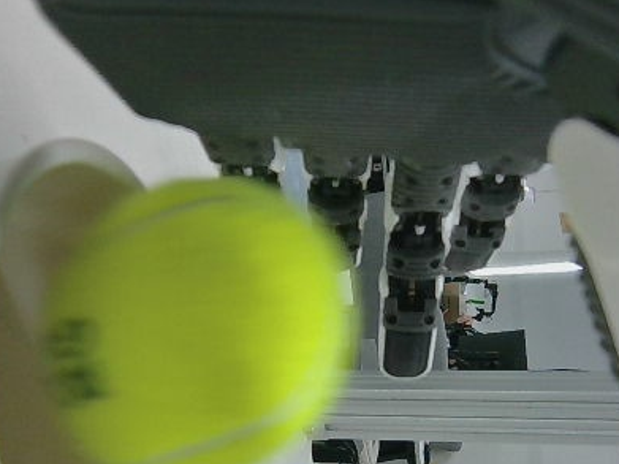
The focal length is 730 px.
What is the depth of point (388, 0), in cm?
7.8
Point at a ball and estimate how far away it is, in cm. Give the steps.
Pixel: (197, 331)
Endpoints: (52, 367), (345, 293)
Size in pixels = sqrt((345 - 52)**2 + (367 - 293)**2) = 302 px
Real size ~ 5.9 cm
Distance from the camera = focal length * real size / size in pixels = 730 * 5.9 / 302 = 14.3 cm
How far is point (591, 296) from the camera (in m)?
0.103
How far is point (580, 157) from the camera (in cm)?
8.5
